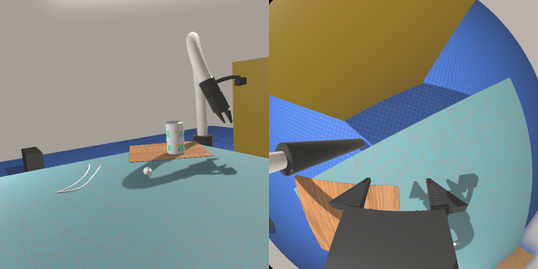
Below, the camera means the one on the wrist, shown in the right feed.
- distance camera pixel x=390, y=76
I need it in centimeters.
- 66.9 cm.
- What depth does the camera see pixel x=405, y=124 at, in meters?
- 1.081 m.
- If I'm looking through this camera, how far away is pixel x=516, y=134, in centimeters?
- 27.9 cm.
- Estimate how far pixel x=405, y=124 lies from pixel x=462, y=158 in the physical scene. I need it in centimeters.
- 85.0 cm.
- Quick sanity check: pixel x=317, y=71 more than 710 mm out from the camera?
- No.
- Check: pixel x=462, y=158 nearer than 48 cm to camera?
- Yes.
